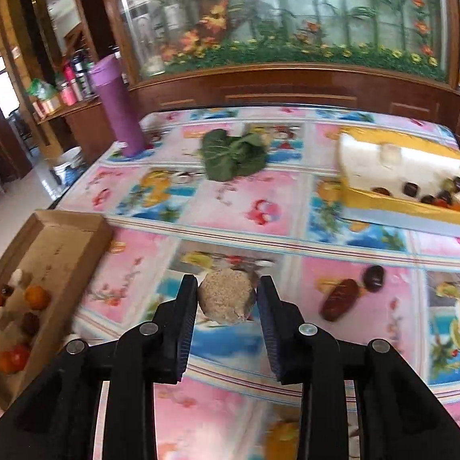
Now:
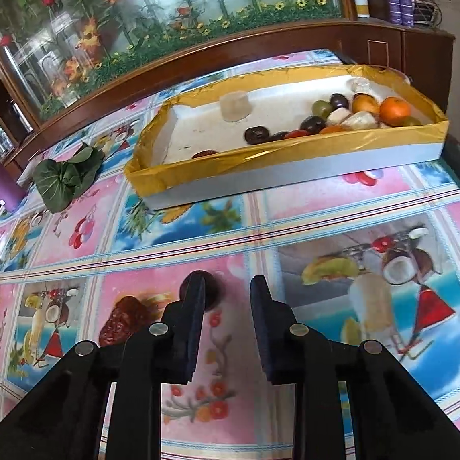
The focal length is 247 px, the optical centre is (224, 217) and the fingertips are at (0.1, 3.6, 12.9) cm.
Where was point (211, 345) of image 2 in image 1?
[390, 321]
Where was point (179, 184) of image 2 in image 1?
[378, 209]
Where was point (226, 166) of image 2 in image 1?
[408, 210]
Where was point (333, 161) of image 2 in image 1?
[457, 228]
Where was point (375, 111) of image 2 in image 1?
out of view
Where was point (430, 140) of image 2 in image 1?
out of view
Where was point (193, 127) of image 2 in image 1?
[357, 159]
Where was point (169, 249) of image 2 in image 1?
[361, 252]
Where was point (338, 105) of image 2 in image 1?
[459, 187]
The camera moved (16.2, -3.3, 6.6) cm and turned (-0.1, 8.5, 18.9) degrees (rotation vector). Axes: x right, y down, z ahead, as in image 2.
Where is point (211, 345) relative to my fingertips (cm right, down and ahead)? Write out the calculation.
In image 1: (390, 321)
Lens distortion: too large to triangulate
Estimated depth: about 13.7 cm
Right of the camera: about -0.8 cm
Down from the camera: about 7.9 cm
From the fingertips = (right, down, depth) - fingertips = (-0.8, 7.9, 13.7) - (0.1, 3.6, 12.9) = (-0.9, 4.3, 0.8) cm
Between the fingers? no
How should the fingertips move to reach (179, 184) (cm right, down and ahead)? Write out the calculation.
In image 1: (378, 209)
Lens distortion: too large to triangulate
Estimated depth: about 19.5 cm
Right of the camera = (x - centre x) * depth / focal length = (179 - 224) * 19.5 / 247 = -3.6 cm
Down from the camera = (y - centre y) * depth / focal length = (184 - 217) * 19.5 / 247 = -2.6 cm
From the fingertips = (right, down, depth) - fingertips = (-3.6, -2.6, 19.5) - (0.1, 3.6, 12.9) = (-3.7, -6.2, 6.6) cm
Between the fingers? no
